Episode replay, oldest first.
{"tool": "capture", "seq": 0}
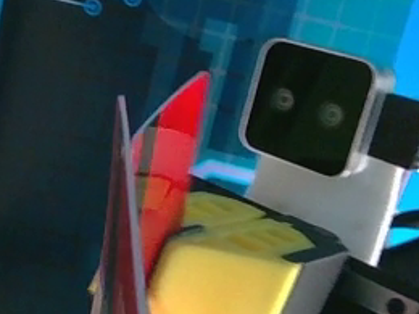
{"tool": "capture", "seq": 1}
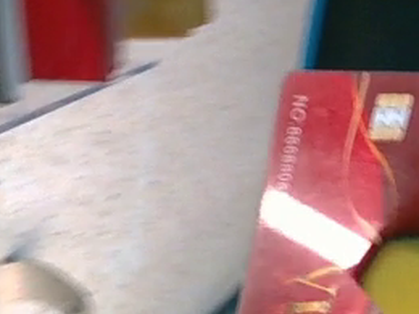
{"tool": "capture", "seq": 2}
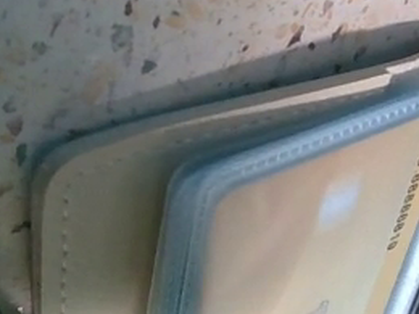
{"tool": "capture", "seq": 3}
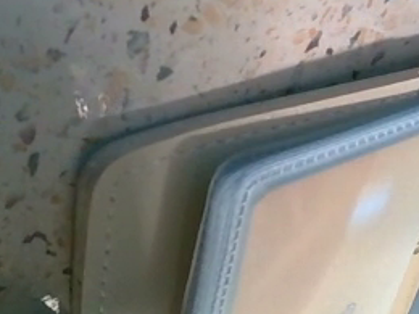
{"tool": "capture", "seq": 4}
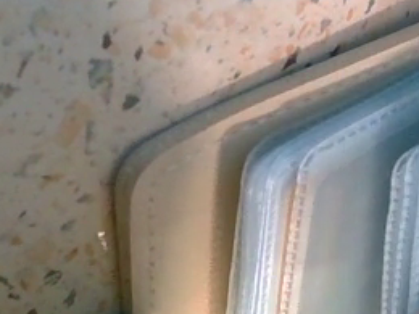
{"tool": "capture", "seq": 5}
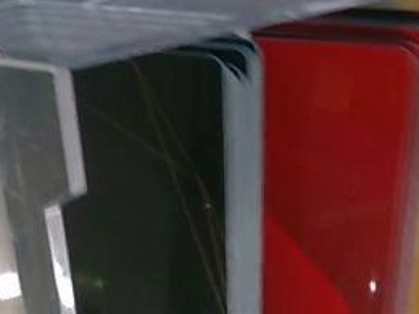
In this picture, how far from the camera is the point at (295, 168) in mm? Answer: 133 millimetres
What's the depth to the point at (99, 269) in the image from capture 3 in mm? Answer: 82 millimetres
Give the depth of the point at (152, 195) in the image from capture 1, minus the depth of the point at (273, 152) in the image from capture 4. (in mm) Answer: 322 millimetres
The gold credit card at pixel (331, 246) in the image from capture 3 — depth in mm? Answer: 105 millimetres
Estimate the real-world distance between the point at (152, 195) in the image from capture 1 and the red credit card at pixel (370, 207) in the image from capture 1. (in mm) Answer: 262 millimetres
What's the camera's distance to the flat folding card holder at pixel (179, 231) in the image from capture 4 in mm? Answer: 84 millimetres
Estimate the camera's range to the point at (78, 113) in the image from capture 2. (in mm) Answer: 75 millimetres
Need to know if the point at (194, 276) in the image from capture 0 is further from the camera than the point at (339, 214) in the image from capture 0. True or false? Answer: false
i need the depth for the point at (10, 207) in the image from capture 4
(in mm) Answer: 66 millimetres
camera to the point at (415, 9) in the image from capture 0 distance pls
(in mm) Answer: 669 millimetres
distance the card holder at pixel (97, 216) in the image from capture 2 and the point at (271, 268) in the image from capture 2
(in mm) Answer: 33 millimetres
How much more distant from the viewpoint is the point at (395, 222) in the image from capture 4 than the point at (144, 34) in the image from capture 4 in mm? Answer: 33 millimetres
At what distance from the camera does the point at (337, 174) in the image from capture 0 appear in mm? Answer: 219 millimetres
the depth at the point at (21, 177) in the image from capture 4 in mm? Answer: 65 millimetres
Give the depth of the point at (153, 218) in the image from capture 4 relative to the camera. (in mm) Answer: 79 millimetres
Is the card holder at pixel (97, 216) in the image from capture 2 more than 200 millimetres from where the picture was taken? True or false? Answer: false
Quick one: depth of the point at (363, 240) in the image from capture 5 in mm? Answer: 136 millimetres
